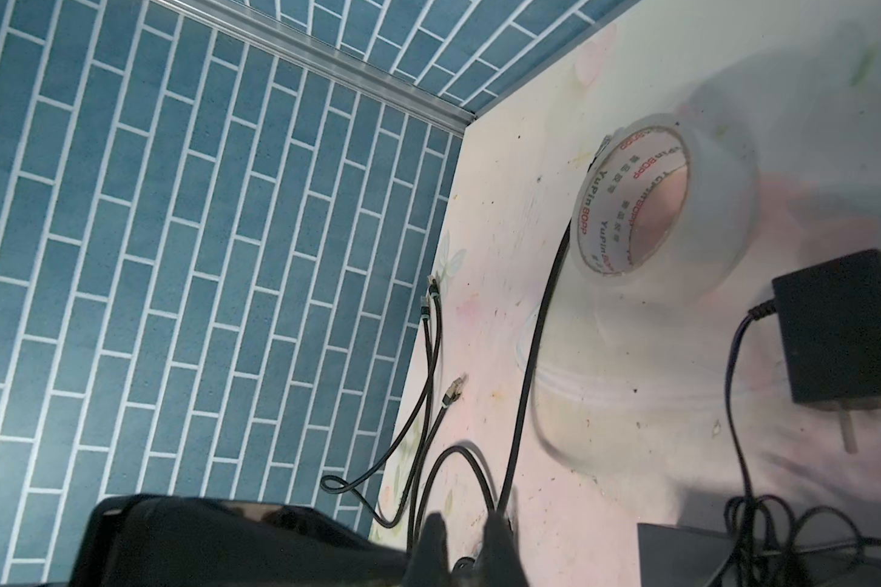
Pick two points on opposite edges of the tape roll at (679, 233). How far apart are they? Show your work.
Physical size ~ 9.8 cm
Edge pixels: (587, 175), (738, 256)
Apparent size = sqrt((738 - 587)**2 + (256 - 175)**2) = 171 px
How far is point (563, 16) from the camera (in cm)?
43.0
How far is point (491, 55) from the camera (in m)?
0.526
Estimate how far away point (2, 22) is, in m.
0.491
